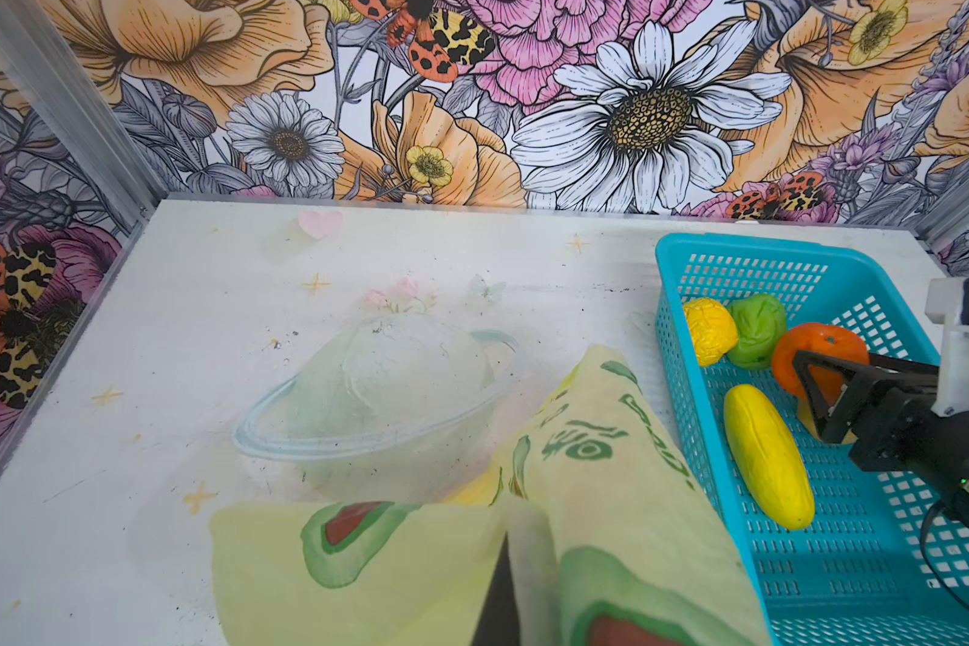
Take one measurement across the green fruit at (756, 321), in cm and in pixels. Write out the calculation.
True span ≈ 7.7 cm
Edges: (756, 369), (757, 294)
Span in the image = sqrt((757 - 756)^2 + (369 - 294)^2) = 75 px
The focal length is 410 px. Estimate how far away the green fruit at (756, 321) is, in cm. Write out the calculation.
Distance = focal length * true span / span in the image = 410 * 7.7 / 75 = 42.1 cm
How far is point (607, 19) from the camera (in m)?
0.429
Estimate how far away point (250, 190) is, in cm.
55.4
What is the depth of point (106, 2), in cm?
38.3
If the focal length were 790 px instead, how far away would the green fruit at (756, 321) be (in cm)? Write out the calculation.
Distance = focal length * true span / span in the image = 790 * 7.7 / 75 = 81.1 cm
